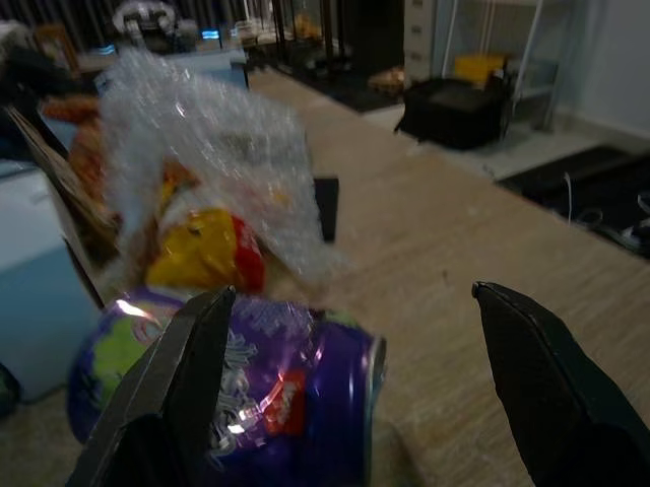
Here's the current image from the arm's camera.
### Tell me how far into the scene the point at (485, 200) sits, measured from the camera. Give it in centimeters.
27.4 cm

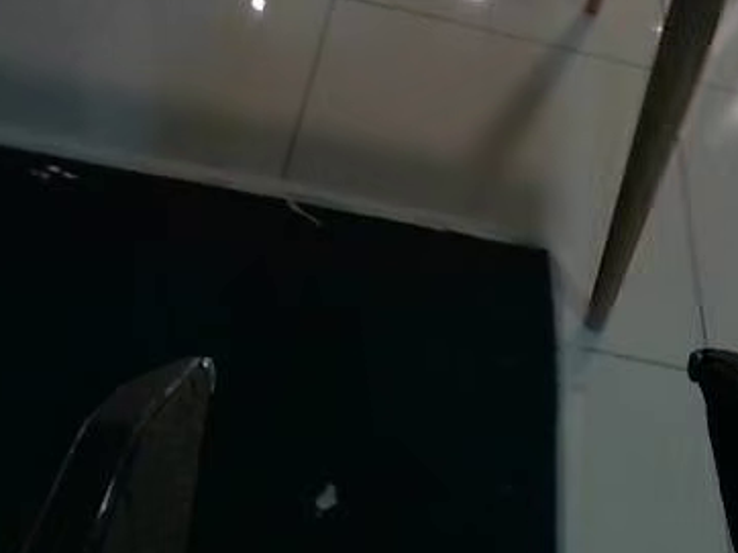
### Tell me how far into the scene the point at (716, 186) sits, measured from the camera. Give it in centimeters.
112.9 cm

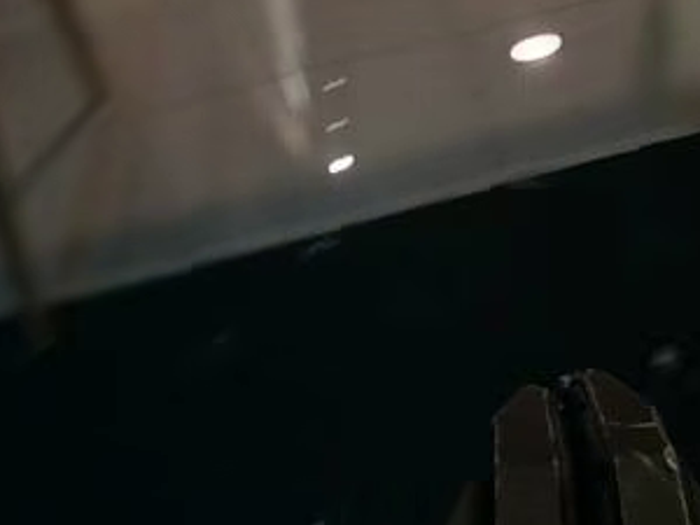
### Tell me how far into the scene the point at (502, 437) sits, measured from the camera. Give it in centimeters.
9.2 cm

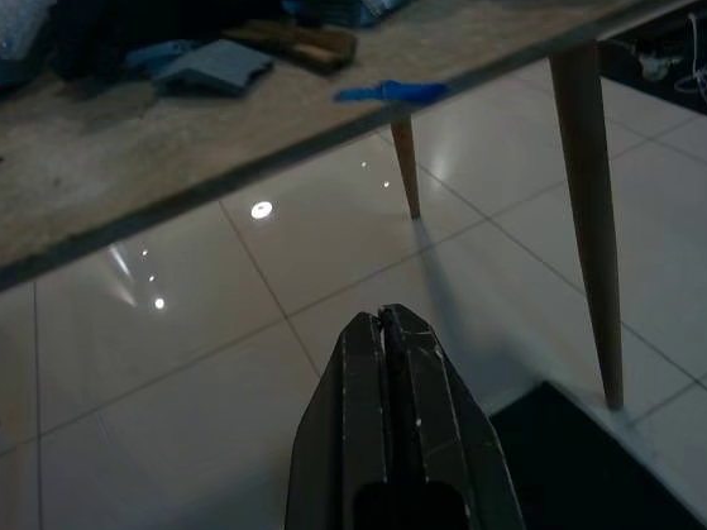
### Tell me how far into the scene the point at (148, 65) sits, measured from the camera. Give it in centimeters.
38.4 cm

